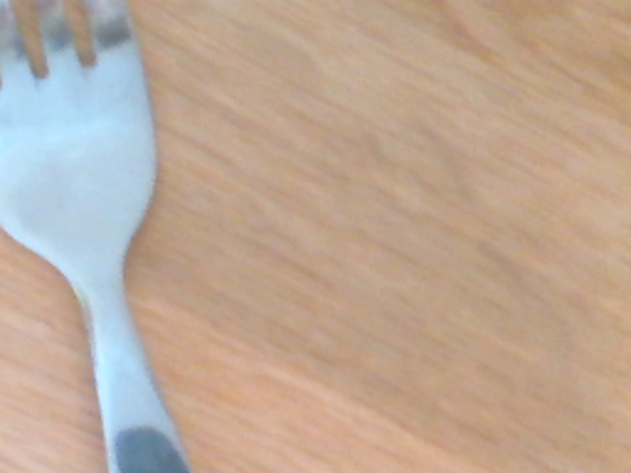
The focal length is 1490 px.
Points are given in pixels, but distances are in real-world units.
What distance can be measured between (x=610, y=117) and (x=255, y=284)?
54mm

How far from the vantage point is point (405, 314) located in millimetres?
201

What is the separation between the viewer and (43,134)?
196mm

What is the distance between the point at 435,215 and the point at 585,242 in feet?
0.07

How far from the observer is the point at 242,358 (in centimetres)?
19.7

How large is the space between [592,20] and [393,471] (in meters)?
0.07

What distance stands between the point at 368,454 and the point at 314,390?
0.01 metres

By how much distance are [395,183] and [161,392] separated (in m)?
0.04

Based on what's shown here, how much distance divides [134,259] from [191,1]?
0.04 m

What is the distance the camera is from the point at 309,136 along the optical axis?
0.20 metres

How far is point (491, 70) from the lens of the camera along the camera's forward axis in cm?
20.7

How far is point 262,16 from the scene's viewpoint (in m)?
0.20

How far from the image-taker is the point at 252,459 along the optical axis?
196mm

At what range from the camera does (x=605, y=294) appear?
0.674 feet

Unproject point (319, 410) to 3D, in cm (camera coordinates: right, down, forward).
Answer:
(0.1, 2.3, 19.8)

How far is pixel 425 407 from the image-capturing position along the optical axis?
0.20 m

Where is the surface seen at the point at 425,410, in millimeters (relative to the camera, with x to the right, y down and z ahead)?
(14, 23, 200)

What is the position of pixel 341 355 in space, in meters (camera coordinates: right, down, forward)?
(0.003, 0.016, 0.199)
